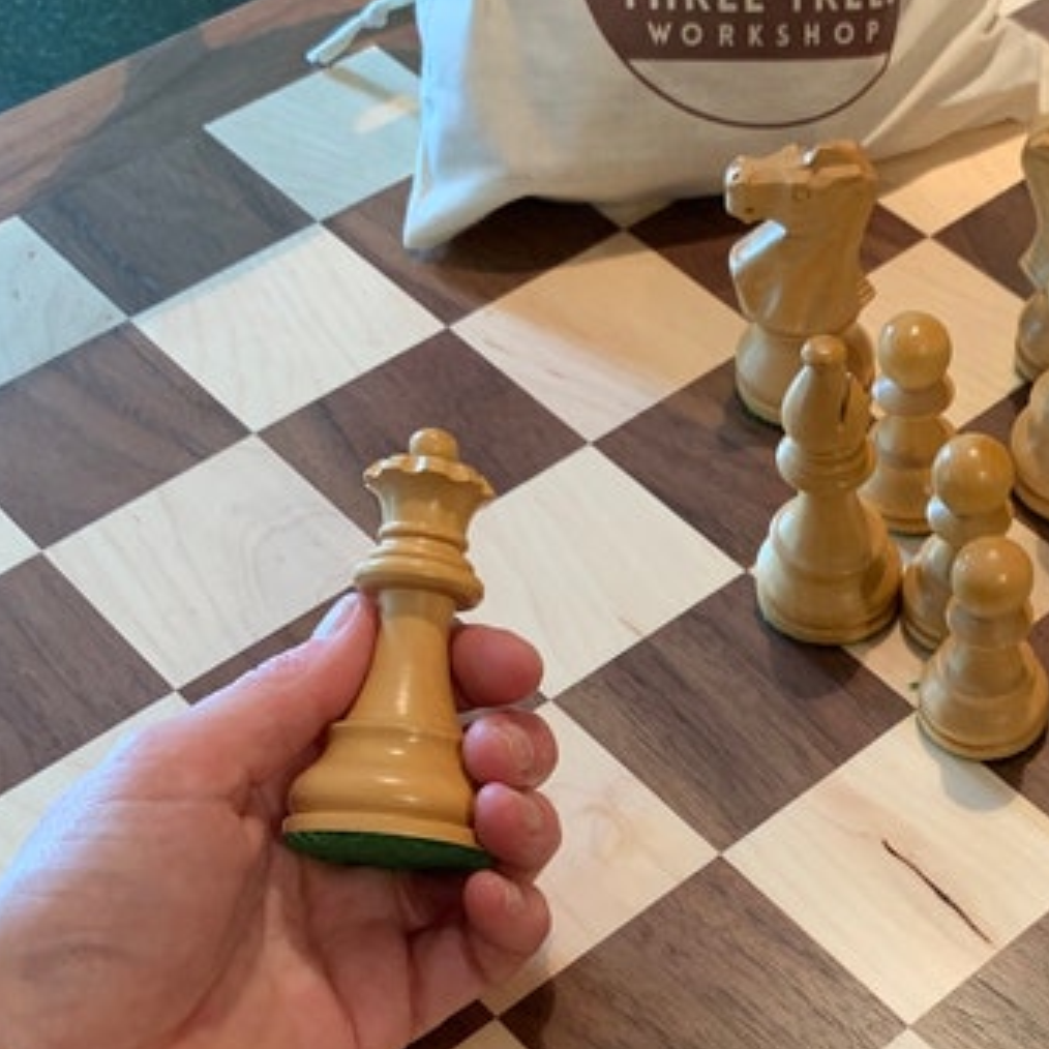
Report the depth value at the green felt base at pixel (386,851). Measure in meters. 0.496 m
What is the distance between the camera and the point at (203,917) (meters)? 0.497 m
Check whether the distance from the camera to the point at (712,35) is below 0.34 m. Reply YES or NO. NO
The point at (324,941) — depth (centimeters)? 51.6 cm
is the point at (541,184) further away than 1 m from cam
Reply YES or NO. NO
